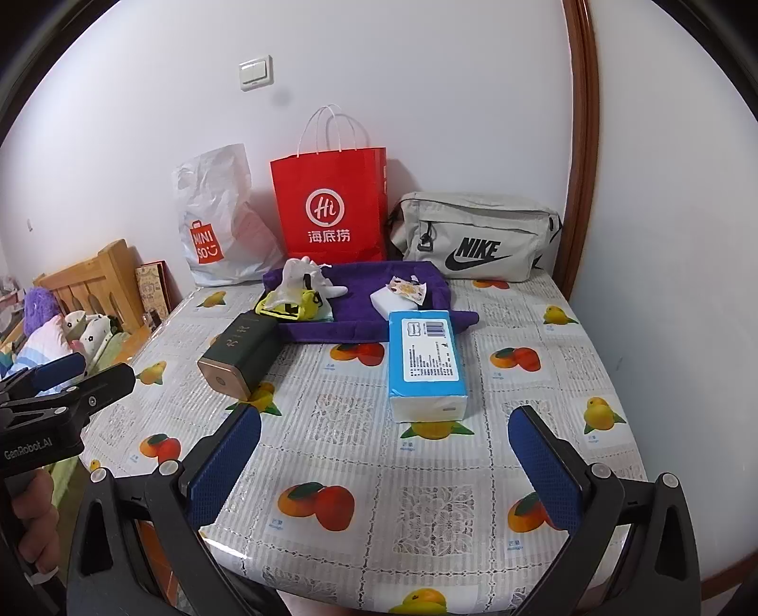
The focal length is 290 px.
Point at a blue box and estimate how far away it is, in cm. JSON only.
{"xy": [427, 388], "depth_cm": 31.6}
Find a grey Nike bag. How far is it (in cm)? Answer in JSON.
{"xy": [472, 236], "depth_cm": 56.2}
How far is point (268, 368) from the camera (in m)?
0.418
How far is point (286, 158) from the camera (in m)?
0.520
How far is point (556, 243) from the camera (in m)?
0.691
